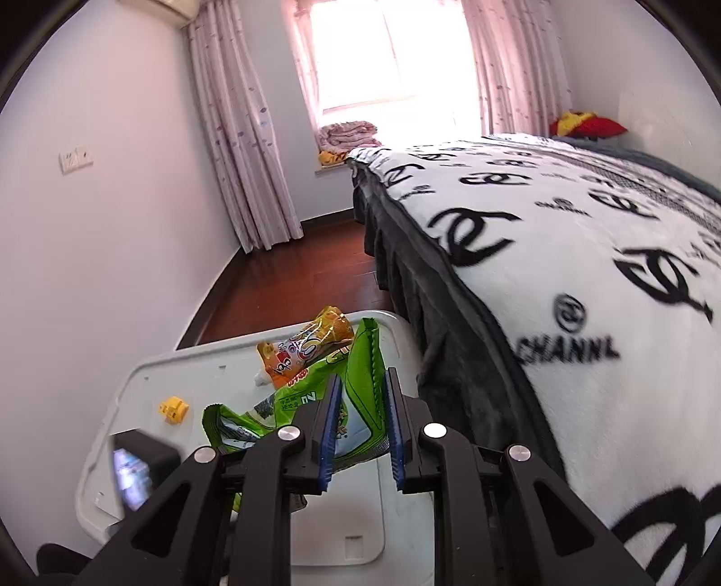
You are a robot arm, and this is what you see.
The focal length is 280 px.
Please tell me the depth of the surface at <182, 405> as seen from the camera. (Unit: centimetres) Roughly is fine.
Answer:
about 38 centimetres
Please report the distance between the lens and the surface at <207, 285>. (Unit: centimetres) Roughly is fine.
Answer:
about 141 centimetres
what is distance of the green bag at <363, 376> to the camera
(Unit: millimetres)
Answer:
about 116 millimetres
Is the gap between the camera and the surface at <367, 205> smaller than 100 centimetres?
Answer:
yes
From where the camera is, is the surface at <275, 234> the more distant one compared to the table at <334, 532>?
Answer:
yes
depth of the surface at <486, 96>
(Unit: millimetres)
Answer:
about 1441 millimetres
